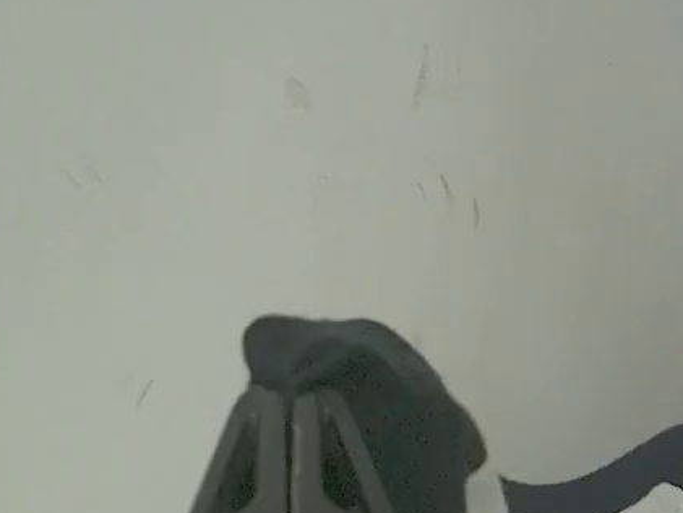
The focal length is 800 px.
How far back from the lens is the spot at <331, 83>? Approx. 367mm.
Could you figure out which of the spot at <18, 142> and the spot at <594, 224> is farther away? The spot at <594, 224>.
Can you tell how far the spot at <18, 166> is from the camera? Approx. 321mm.
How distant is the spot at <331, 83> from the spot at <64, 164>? Approx. 123mm.
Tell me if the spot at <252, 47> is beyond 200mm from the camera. Yes.
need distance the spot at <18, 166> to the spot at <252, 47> Approx. 109mm.
